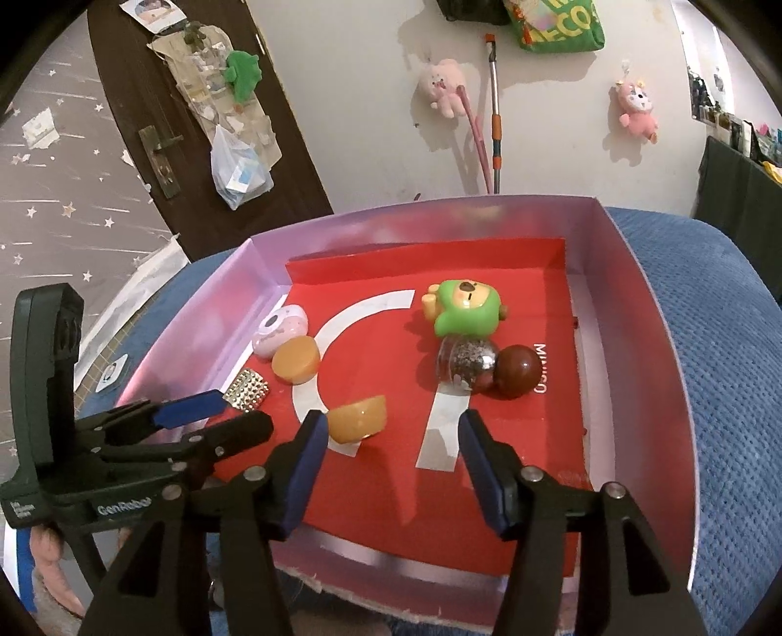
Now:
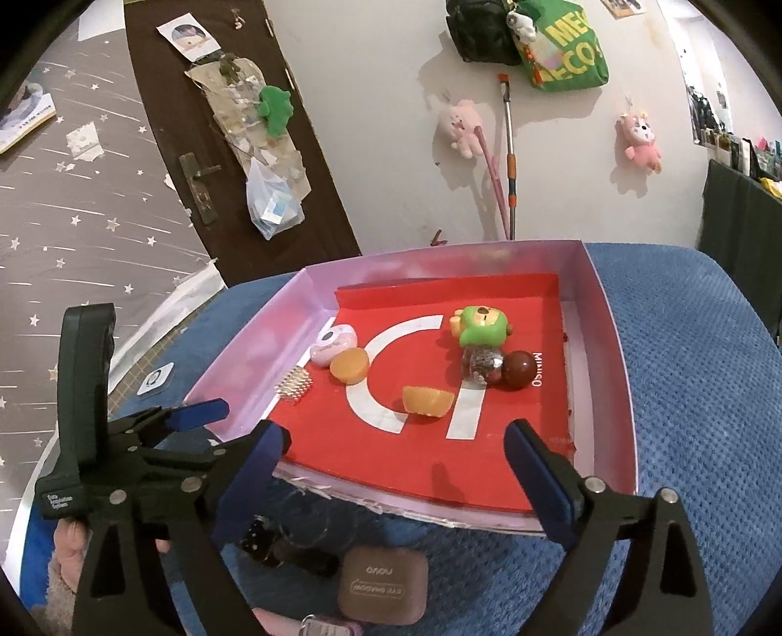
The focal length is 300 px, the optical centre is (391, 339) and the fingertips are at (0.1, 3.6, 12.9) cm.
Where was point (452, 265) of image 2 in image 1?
[428, 226]
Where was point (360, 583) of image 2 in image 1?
out of view
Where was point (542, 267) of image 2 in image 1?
[544, 230]
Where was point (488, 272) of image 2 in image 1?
[475, 236]
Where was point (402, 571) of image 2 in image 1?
out of view
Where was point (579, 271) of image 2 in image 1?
[594, 236]
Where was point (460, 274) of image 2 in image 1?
[438, 237]
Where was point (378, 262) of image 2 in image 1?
[338, 225]
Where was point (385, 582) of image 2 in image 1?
out of view
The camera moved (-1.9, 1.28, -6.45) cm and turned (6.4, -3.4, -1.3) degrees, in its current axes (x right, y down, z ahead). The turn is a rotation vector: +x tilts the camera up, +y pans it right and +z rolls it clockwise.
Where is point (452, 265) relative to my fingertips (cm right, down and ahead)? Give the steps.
Match in image 1: (428, 226)
Lens distortion: small
Without the rotation = (428, 226) rotated by (-6.4, 3.4, 1.3) degrees = (447, 263)
Parallax in x = 447 - 452 = -5 px, too small to triangulate
Estimated depth: about 28.7 cm
Right of the camera: about 6.0 cm
Down from the camera: about -7.3 cm
From the fingertips = (right, down, depth) - fingertips = (6.0, -7.3, 28.7) - (0.1, 3.6, 12.9) = (5.9, -10.9, 15.8) cm
Would the fingertips close on that exact spot? no
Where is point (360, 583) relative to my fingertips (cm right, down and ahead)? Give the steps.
Match in image 1: out of view, so can't triangulate
Estimated depth: about 12.2 cm
Right of the camera: about -1.7 cm
Down from the camera: about 13.2 cm
From the fingertips = (right, down, depth) - fingertips = (-1.7, 13.2, 12.2) - (0.1, 3.6, 12.9) = (-1.8, 9.6, -0.7) cm
Would the fingertips close on that exact spot? no
